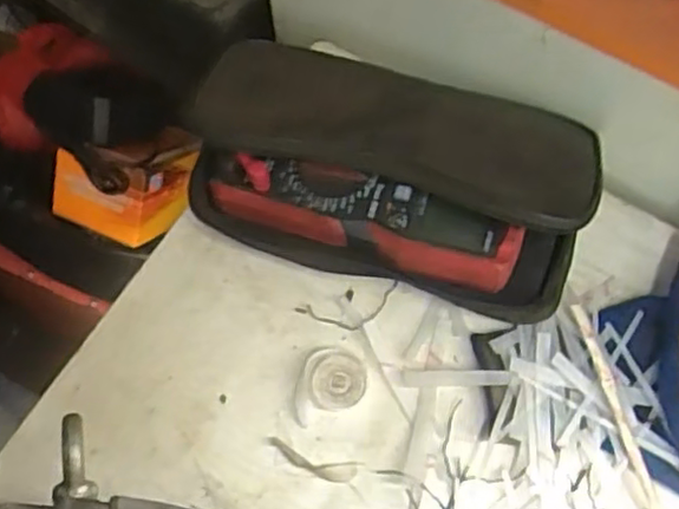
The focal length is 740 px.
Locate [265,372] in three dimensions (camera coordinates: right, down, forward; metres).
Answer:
(-0.044, 0.070, 0.440)

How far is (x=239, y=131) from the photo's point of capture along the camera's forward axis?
1.400 ft

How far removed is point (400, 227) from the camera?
0.429 meters

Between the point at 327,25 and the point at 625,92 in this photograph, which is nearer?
the point at 625,92

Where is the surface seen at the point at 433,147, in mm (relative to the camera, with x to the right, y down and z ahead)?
(53, -61, 419)

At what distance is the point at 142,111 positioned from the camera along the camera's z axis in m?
0.746

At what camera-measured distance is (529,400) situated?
42.6cm

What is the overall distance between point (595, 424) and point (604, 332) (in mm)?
54

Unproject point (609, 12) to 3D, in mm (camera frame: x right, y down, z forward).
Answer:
(150, -134, 413)

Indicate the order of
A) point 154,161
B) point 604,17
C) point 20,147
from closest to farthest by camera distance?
point 604,17
point 154,161
point 20,147

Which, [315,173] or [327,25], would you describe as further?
[327,25]

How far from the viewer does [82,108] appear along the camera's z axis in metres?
0.733

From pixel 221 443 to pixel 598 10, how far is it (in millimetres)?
323

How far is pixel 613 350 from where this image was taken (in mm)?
439

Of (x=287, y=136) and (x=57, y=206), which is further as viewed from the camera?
(x=57, y=206)

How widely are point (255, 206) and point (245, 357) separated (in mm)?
90

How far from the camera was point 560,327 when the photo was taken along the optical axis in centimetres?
45.5

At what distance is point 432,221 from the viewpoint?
435 millimetres

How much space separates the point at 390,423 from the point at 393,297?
0.076m

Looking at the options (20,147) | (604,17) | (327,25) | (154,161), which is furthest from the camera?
(20,147)

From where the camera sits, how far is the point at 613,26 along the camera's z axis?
1.354 feet

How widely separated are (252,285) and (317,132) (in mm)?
104

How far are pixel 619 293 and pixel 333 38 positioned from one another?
0.269 metres
